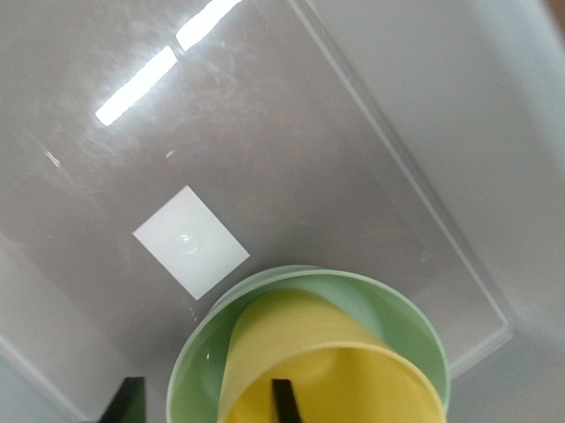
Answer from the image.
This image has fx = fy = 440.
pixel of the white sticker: column 191, row 240
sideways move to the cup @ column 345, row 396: Right by 6 cm.
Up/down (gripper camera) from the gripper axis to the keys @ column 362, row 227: Not in frame.
